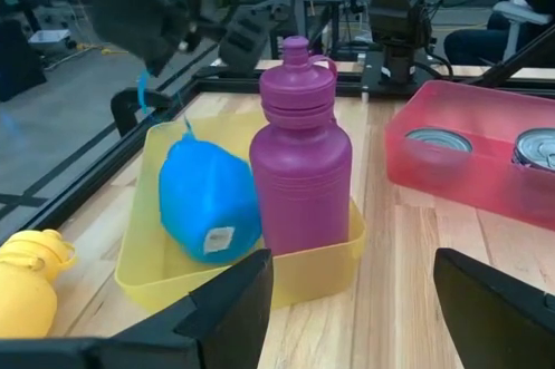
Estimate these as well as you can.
(1) Would pulling the purple bottle near (x=300, y=147) toward the small tin can near (x=554, y=149) mean dragging it to the left in the image?
Solution: no
(2) Rotating the image by a half turn, which half holds the small tin can near (x=554, y=149), left or right?
Solution: left
(3) Sweeping the purple bottle near (x=300, y=147) farther from the yellow bottle near (x=10, y=292): fingers go on which side of the purple bottle near (x=300, y=147), left or right, in the camera view?
Solution: left
(4) After exchanging the positions of the purple bottle near (x=300, y=147) and the small tin can near (x=554, y=149), would the camera see the small tin can near (x=554, y=149) as the more distant of the two?
Solution: no
(5) Does dragging the yellow bottle near (x=10, y=292) leftward take it away from the middle of the image?
Solution: yes
